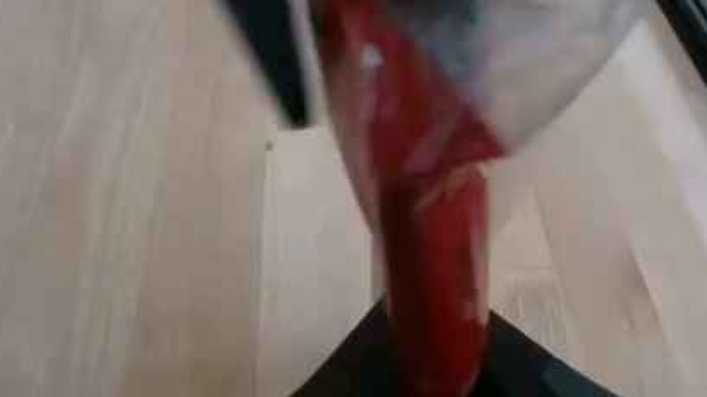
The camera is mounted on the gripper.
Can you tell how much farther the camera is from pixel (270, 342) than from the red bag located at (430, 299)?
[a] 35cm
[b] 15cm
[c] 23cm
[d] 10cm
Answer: b
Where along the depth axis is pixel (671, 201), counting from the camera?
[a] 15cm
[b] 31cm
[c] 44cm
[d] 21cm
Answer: b
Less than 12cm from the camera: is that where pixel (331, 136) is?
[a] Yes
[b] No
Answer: b
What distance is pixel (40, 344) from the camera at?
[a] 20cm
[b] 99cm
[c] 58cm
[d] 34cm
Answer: a
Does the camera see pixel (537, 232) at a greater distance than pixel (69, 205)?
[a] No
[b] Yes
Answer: b
